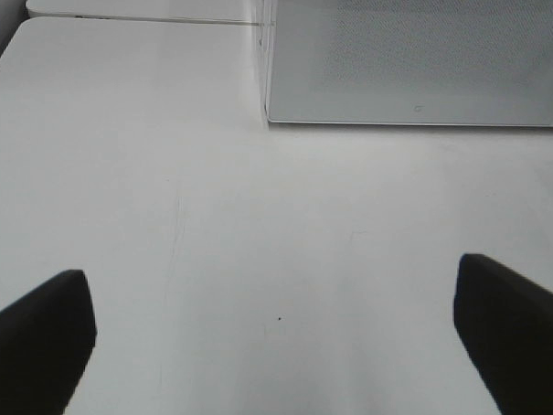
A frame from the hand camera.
In camera coordinates, pixel column 375, row 149 has a depth of 47 centimetres.
Between pixel column 521, row 107 and pixel column 243, row 406, the object deeper in the scene is pixel column 521, row 107.
Of pixel column 143, row 26 and pixel column 404, row 182, the more remote from the camera is pixel column 143, row 26.
Pixel column 186, row 75 has a depth from the camera of 55 centimetres.
Measured from the camera, pixel column 356, row 212 is 42 centimetres away.
The Euclidean distance from pixel column 143, row 26 to pixel column 356, row 212 measures 41 centimetres.
